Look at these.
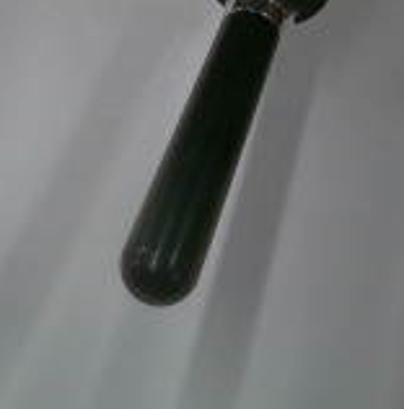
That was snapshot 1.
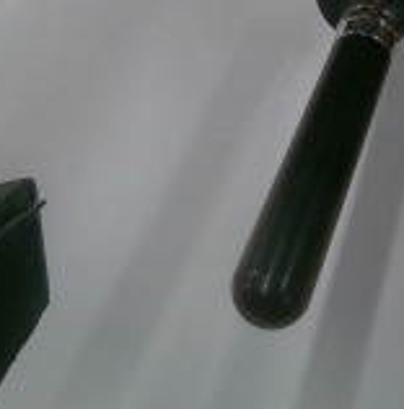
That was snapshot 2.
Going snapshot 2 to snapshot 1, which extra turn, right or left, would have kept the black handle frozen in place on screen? Left.
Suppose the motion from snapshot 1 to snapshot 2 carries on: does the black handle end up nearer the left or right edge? Right.
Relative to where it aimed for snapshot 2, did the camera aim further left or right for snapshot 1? Right.
